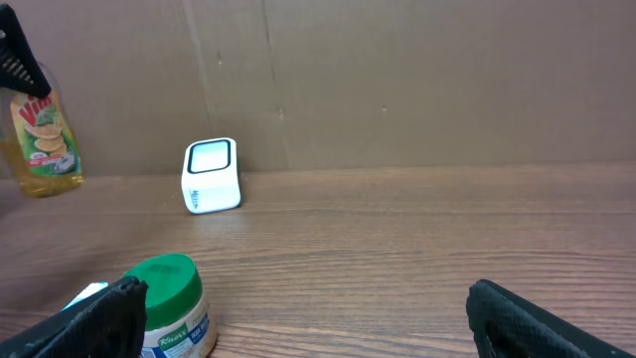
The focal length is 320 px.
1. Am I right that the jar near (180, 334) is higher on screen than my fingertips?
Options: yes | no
no
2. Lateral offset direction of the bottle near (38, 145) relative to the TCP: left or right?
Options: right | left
left
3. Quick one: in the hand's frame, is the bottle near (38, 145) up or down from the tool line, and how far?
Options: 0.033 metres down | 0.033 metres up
0.033 metres down
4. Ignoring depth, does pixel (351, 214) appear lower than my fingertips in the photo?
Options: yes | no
no
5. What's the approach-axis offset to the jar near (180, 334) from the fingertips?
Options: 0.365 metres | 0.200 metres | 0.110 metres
0.110 metres
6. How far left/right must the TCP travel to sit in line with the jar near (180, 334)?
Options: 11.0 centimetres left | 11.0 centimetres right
11.0 centimetres left
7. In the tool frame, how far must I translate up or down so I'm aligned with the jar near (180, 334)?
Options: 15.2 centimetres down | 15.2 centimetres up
15.2 centimetres down
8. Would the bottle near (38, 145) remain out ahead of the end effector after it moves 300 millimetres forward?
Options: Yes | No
No
